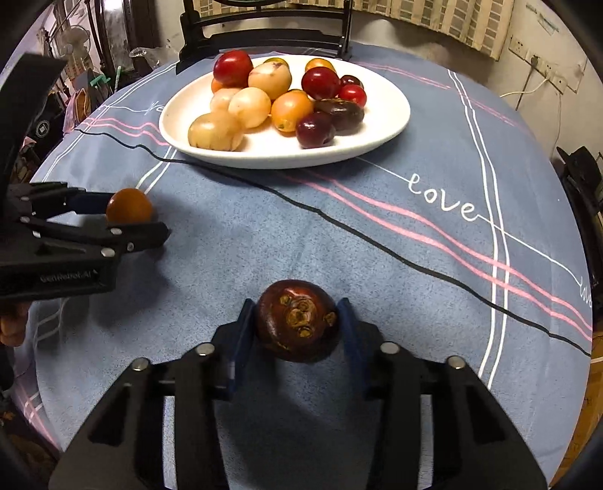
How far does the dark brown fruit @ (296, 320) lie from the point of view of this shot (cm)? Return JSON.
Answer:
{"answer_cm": 10.2}
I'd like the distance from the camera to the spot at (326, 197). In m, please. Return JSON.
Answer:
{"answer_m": 0.157}
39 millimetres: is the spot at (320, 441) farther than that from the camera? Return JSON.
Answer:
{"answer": true}
